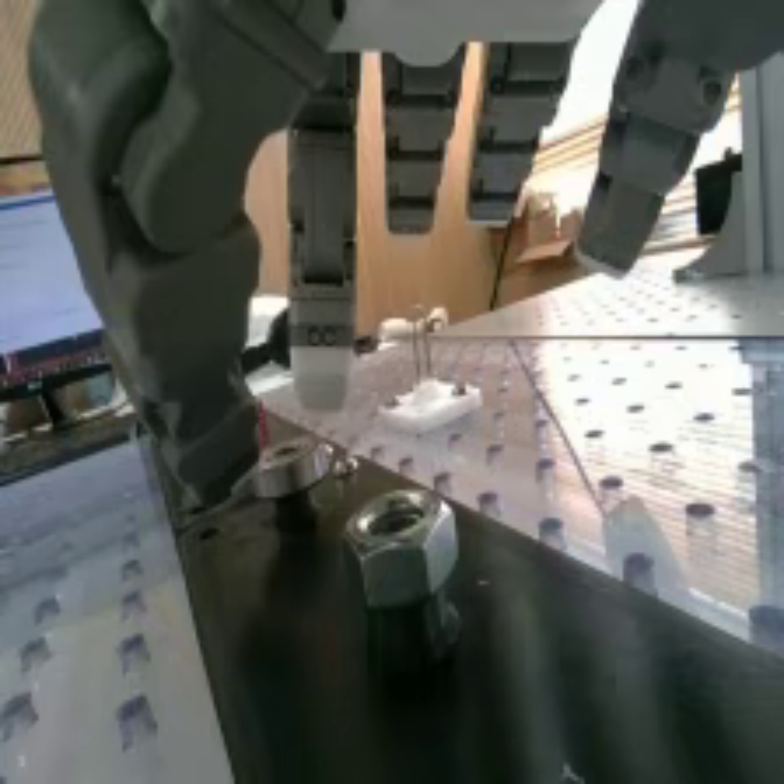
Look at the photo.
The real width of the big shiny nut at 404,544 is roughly 1.8 centimeters.
